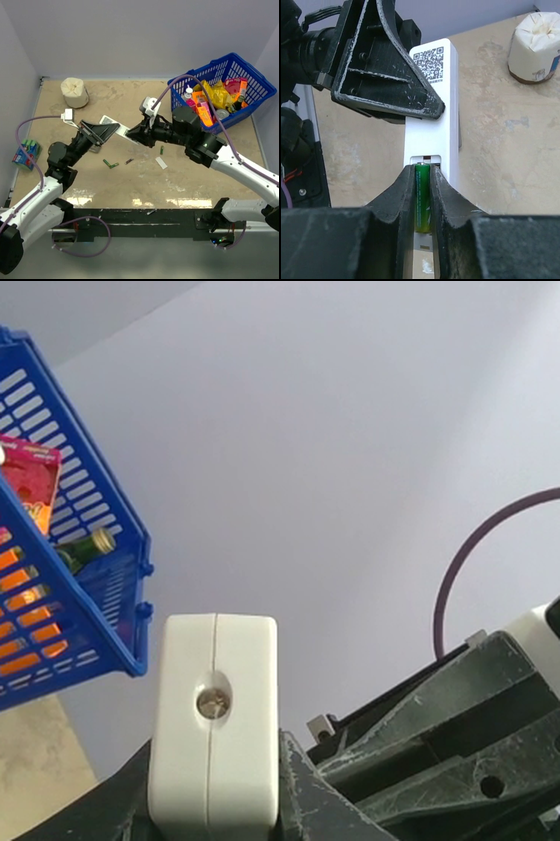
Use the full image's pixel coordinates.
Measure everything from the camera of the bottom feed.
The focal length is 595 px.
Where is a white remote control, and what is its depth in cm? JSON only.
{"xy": [213, 729], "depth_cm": 9.0}
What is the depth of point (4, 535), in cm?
44.7
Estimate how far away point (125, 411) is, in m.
0.842
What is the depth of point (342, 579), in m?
0.807
